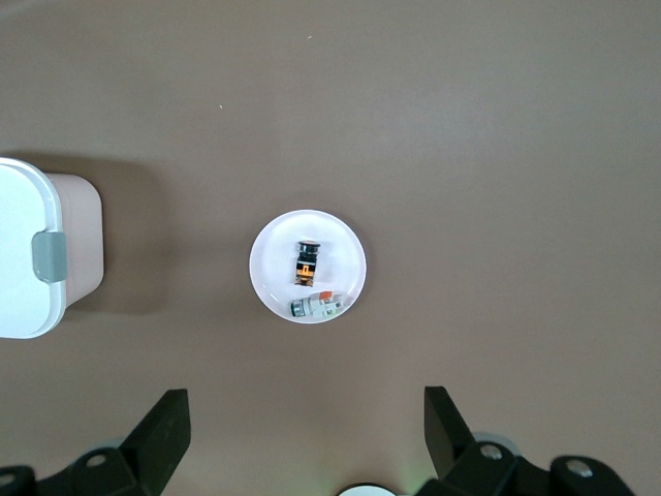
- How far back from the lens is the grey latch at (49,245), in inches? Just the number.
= 19.6
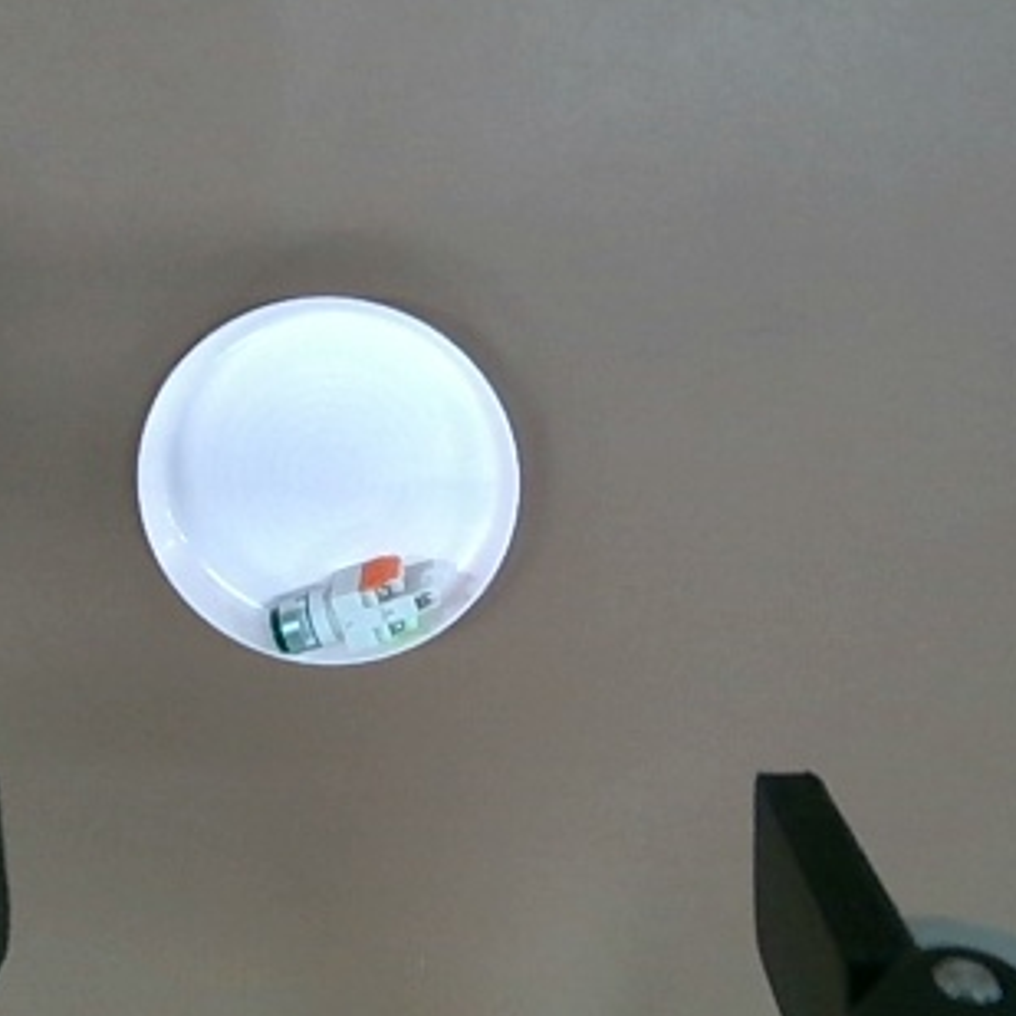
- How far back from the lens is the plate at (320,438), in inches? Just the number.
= 24.6
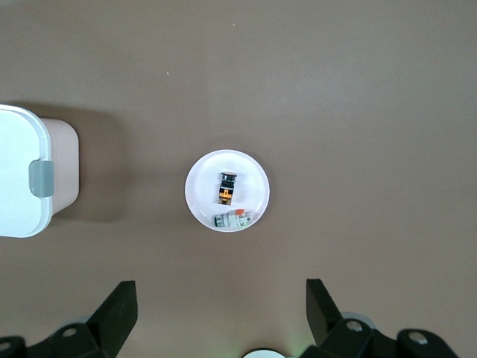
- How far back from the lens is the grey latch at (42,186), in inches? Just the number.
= 19.6
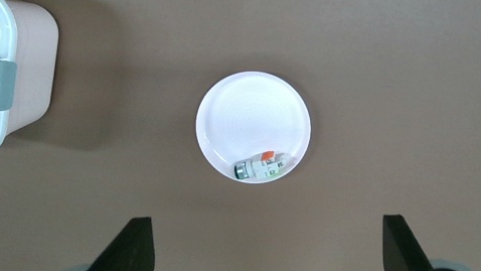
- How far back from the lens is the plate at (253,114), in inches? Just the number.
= 25.0
